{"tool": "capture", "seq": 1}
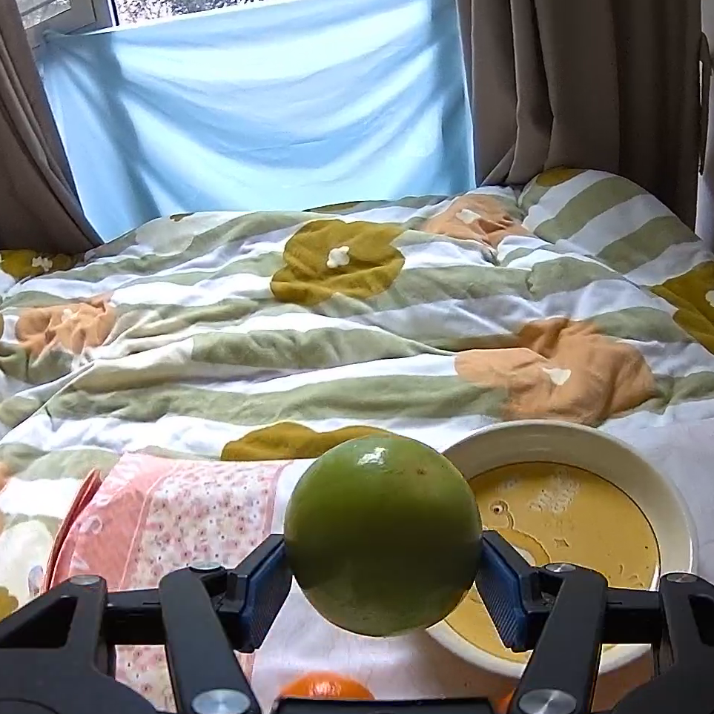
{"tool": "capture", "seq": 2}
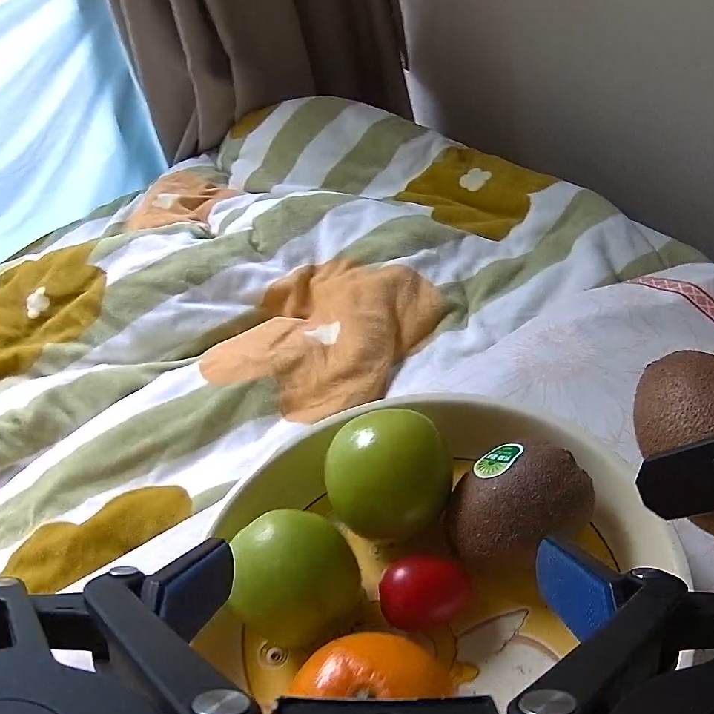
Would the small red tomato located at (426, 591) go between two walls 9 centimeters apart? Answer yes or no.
yes
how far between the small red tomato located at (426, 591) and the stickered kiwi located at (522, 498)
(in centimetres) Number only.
5.1
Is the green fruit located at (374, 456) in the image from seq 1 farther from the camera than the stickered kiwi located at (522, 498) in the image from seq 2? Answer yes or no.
no
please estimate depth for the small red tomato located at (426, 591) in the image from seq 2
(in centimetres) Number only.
20.2
